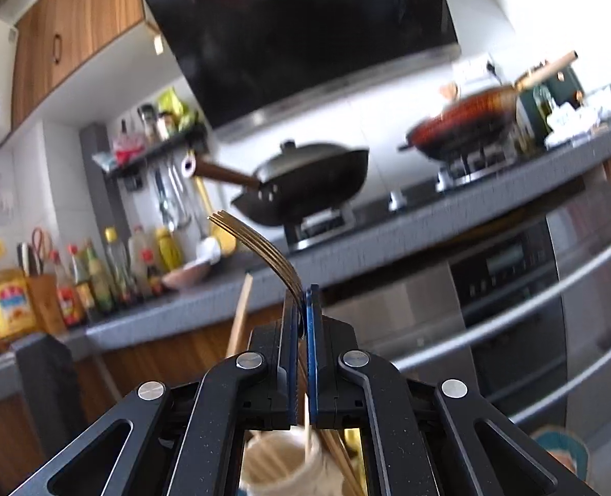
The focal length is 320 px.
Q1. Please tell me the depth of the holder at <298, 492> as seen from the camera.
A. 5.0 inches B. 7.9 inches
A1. B.

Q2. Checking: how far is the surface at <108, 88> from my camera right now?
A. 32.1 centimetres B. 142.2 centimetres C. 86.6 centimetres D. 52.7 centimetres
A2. C.

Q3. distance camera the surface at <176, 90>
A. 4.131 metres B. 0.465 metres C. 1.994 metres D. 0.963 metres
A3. D.

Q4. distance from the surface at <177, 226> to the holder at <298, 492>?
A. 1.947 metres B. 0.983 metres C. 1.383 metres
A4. B.

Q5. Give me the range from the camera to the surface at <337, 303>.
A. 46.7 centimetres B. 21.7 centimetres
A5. A.

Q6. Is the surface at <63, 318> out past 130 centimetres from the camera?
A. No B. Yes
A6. A.

